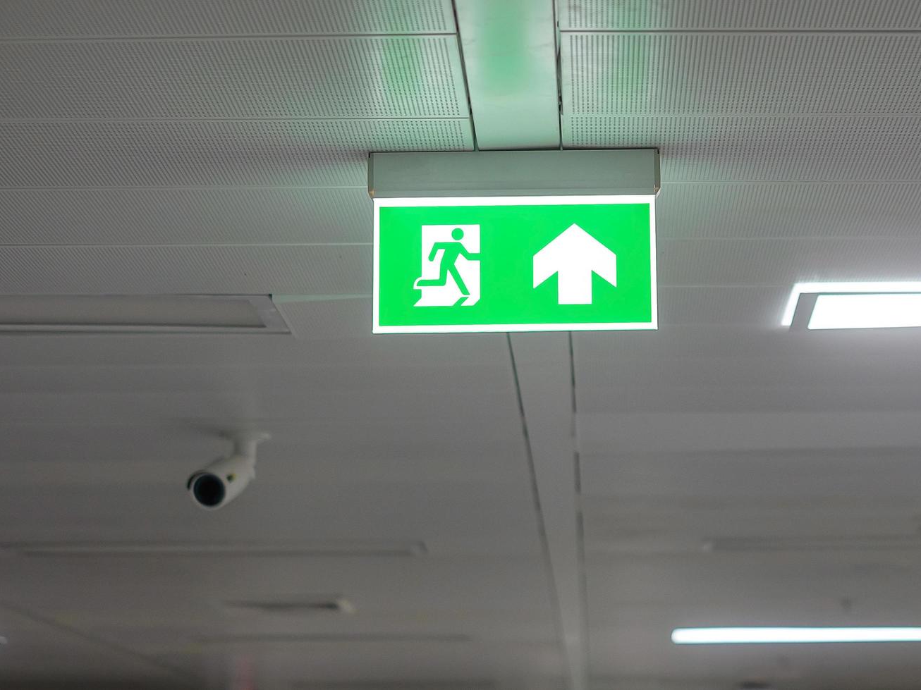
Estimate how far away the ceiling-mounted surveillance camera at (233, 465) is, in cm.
463.7
